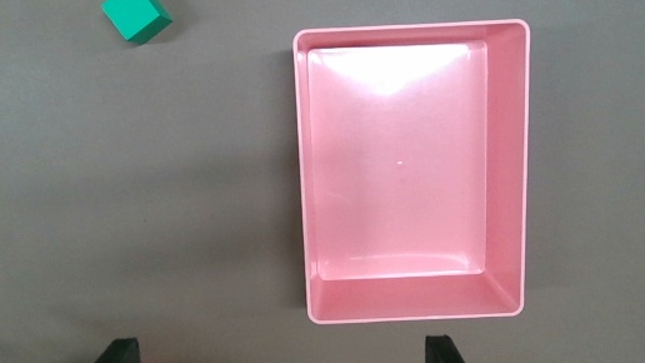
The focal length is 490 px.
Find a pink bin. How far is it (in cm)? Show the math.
Position in the image: (414, 109)
Opposite edges: (411, 27), (425, 318)
Size in pixels = √((425 - 411)² + (318 - 27)²) = 291 px
Actual size ≈ 32.3 cm
Depth = focal length × actual size / size in pixels = 490 × 32.3 / 291 = 54.4 cm
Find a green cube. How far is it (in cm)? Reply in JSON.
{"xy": [133, 9], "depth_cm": 53.6}
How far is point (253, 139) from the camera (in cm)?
60.9
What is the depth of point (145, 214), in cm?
62.9
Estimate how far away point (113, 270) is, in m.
0.643
